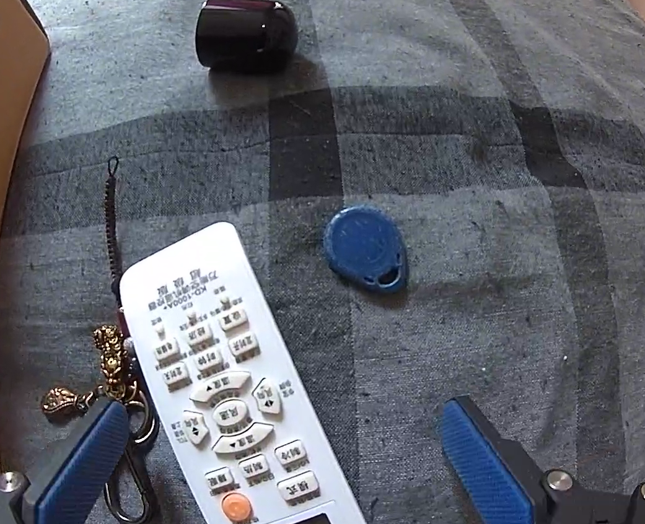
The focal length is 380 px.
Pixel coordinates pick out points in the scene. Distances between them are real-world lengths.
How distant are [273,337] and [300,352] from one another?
1.7cm

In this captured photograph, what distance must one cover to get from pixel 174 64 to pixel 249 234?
0.11m

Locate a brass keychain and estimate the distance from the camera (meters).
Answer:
(110, 362), 0.119 meters

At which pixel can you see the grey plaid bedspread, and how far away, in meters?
[510, 47], 0.176 meters

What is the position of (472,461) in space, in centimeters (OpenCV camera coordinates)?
(4.2, 5.2, 8.7)

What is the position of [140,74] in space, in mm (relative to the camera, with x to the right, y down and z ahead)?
(-91, -99, 165)

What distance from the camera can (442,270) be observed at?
0.13m

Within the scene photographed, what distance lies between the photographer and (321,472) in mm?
100

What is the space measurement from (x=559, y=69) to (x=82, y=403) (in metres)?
0.29

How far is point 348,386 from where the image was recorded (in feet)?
0.40

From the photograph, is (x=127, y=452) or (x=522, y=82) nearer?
(x=127, y=452)

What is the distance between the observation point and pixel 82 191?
0.14 meters

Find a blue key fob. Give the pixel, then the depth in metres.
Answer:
[366,248], 0.131 metres

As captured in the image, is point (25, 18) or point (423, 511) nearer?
point (423, 511)

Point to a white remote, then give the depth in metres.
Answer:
[244,406], 0.104 metres

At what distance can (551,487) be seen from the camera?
2.46 inches

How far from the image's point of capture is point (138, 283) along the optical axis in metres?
0.12

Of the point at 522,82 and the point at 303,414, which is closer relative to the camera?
the point at 303,414

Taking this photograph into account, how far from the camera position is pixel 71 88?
16.4 centimetres

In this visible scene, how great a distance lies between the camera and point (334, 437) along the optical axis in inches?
4.51

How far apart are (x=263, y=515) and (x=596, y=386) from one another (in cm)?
13.2
